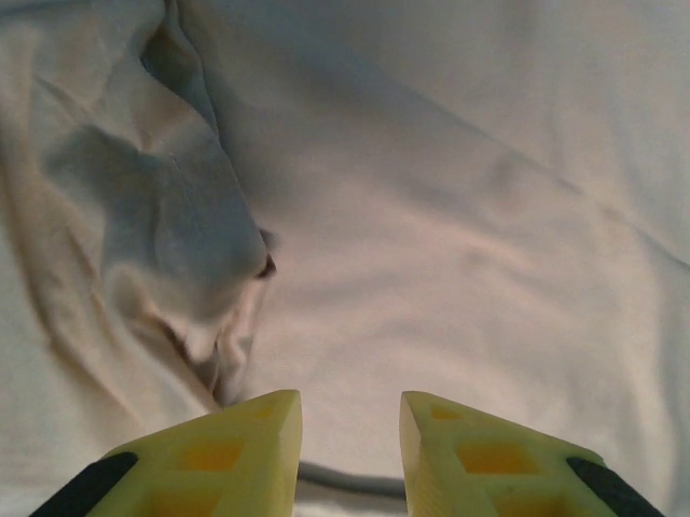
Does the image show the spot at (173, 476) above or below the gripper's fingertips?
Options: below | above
below
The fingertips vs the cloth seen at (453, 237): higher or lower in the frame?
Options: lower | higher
lower
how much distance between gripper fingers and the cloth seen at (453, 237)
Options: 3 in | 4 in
3 in
